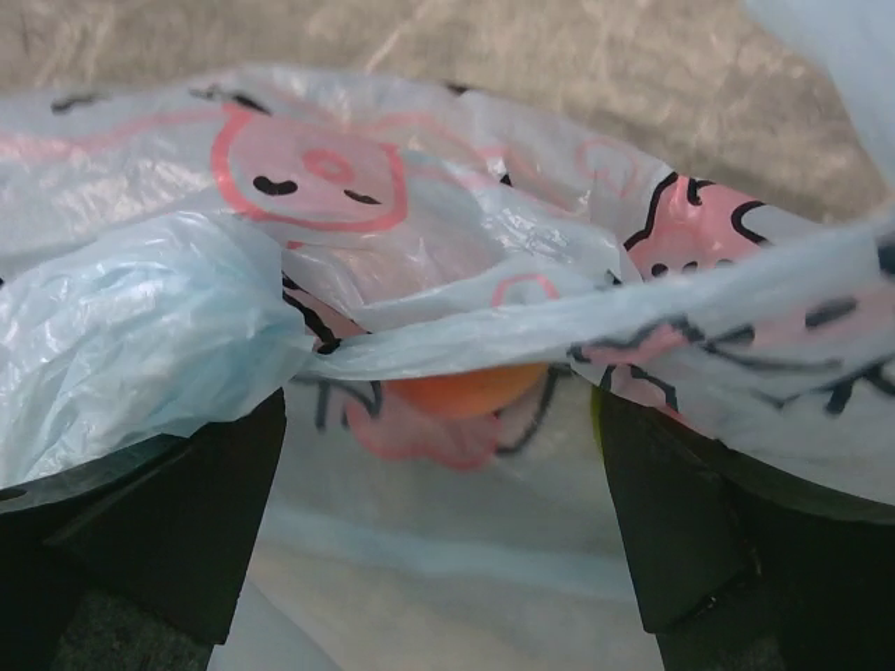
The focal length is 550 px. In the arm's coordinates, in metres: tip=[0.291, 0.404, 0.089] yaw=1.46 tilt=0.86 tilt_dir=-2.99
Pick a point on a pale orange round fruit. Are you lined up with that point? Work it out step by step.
Pale orange round fruit: at (480, 392)
Where the gripper would land if it went straight down: (475, 381)
Error right in the picture ≈ 0.001 m
Error up in the picture ≈ -0.004 m
Picture right, in the arm's axes = (cos(yaw), sin(yaw)) = (cos(1.46), sin(1.46)) = (0.111, 0.994)
Picture up, in the arm's axes = (-sin(yaw), cos(yaw)) = (-0.994, 0.111)
Move = error right × picture right + error up × picture up = 0.001 × (0.111, 0.994) + (-0.004) × (-0.994, 0.111) = (0.004, 0.001) m
Target = tip + move = (0.291, 0.404) + (0.004, 0.001) = (0.295, 0.405) m
Length of the move = √(0.004² + 0.001²) = 0.004 m
Lined up (within 0.02 m)? 0.004 < 0.02, so yes
